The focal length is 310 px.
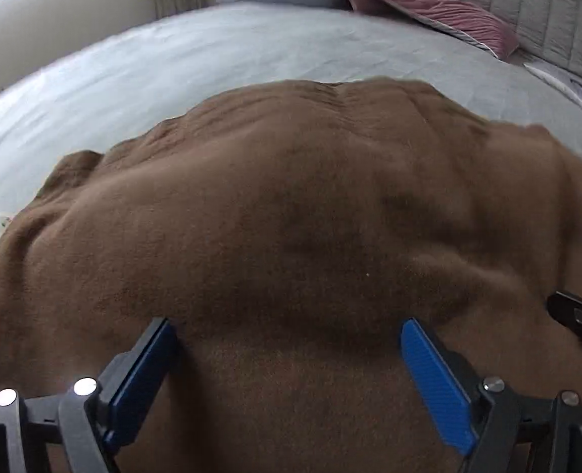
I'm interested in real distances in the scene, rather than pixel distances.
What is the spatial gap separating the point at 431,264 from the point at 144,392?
0.397ft

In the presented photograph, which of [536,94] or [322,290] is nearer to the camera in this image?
[322,290]

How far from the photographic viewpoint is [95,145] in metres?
0.284

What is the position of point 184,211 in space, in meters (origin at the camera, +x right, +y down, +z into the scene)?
(-0.048, -0.012, 0.136)

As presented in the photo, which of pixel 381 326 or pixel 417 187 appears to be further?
pixel 417 187

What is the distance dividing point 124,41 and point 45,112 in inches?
17.96

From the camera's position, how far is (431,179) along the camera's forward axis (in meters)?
0.146

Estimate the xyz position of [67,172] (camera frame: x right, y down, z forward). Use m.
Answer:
(-0.178, -0.052, 0.198)

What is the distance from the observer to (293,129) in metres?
0.155

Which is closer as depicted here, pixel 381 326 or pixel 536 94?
pixel 381 326

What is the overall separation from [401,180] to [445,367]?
0.303 feet

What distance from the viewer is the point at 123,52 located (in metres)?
0.578

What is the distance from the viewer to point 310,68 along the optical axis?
425mm

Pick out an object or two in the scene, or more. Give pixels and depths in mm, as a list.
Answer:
- pink pillow (430, 6): 800 mm
- large brown fleece garment (290, 235): 127 mm
- pale blue sheet (147, 68): 458 mm

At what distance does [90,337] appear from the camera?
0.117m

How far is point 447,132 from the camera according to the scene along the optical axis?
169mm

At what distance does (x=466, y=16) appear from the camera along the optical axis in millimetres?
756

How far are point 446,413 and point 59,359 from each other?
0.164 metres
